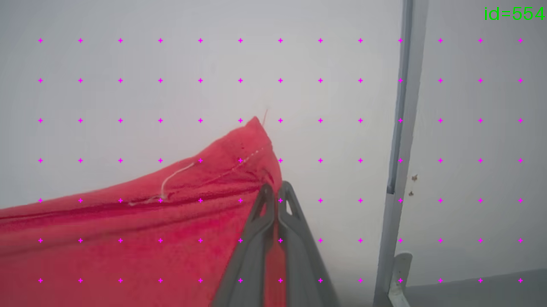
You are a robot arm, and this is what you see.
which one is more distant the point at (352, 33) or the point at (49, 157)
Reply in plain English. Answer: My answer is the point at (49, 157).
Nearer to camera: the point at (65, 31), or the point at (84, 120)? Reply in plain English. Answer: It looks like the point at (65, 31) is nearer.
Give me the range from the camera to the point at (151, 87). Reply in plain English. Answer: 34.7 centimeters or so.
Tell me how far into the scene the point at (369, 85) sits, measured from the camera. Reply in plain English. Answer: Approximately 35.1 centimeters.
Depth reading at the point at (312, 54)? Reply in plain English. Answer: About 33.3 centimeters.
